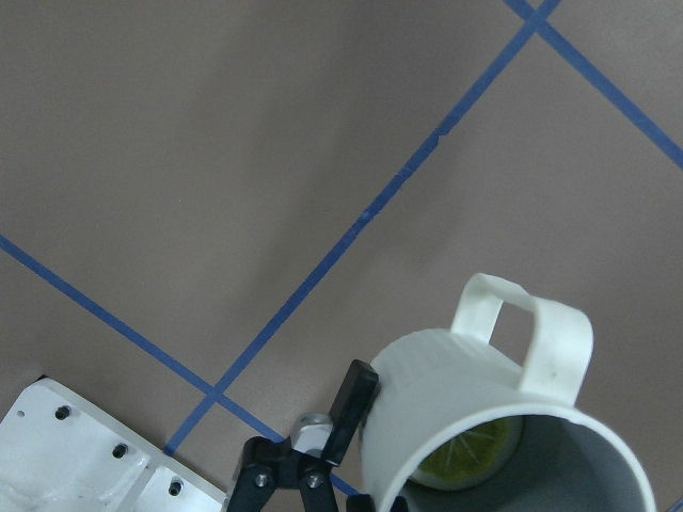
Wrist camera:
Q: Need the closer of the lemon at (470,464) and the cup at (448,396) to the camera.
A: The cup.
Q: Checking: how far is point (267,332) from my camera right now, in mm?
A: 421 mm.
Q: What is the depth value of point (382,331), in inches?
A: 16.4 in.
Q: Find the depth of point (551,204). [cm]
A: 38.5 cm.
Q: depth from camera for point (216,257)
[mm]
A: 405 mm.
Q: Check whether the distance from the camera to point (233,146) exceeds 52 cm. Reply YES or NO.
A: NO.
